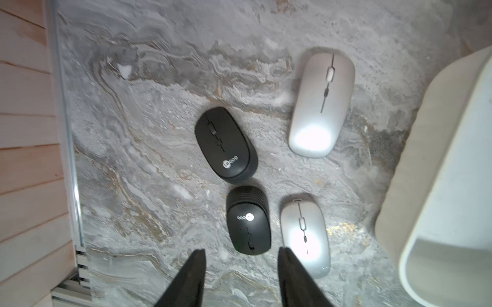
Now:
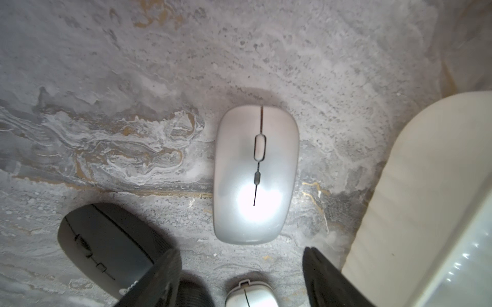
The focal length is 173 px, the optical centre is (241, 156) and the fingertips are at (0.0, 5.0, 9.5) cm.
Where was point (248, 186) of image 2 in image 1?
[318, 102]
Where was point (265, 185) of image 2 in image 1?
[329, 102]
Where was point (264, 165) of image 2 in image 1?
[331, 87]
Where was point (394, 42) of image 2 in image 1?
[422, 24]
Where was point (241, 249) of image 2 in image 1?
[299, 168]
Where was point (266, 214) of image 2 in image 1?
[327, 126]
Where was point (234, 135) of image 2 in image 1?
[314, 69]
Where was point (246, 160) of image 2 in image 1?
[319, 83]
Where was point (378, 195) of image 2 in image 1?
[414, 129]
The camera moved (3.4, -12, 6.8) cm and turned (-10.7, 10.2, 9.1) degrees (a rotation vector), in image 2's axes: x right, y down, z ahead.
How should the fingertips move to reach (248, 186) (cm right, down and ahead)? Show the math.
Match in image 1: (318, 102)
Lens distortion: small
Without the rotation = (318, 102) rotated by (10.7, -10.2, -9.1) degrees = (276, 59)
Disparity in y = 59 − 186 = -127 px
Pixels from centre = 59 − 156 = -97 px
Depth = (focal length × move down − pixels from centre × move ahead) / disparity = (173 × (-12) − (-97) × 6.8) / (-127) = (-2076 − (-659.6)) / (-127) = -1416.4 / (-127) = 11.2 cm
Right of the camera = (x − centre x) × depth / focal length = (248 − 241) × 11.2 / 173 = 0.5 cm
Down from the camera = (y − centre y) × depth / focal length = (186 − 156) × 11.2 / 173 = 1.9 cm
Offset = (right, down, depth) − fingertips = (0.5, 1.9, 11.2) − (0.0, 5.0, 9.5) = (0.5, -3.1, 1.7) cm
Would the fingertips close on that exact spot? no
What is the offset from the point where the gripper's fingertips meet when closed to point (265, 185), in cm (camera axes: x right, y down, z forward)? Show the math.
Match in image 1: (329, 102)
Lens distortion: small
Without the rotation = (329, 102) rotated by (10.7, -10.2, -9.1) degrees = (287, 58)
Disparity in y = 58 − 185 = -127 px
Pixels from centre = 58 − 156 = -98 px
Depth = (focal length × move down − pixels from centre × move ahead) / disparity = (173 × (-12) − (-98) × 6.8) / (-127) = (-2076 − (-666.4)) / (-127) = -1409.6 / (-127) = 11.1 cm
Right of the camera ≈ 1.5 cm
Down from the camera ≈ 1.7 cm
Offset = (right, down, depth) − fingertips = (1.5, 1.7, 11.1) − (0.0, 5.0, 9.5) = (1.5, -3.3, 1.6) cm
Would the fingertips close on that exact spot? no
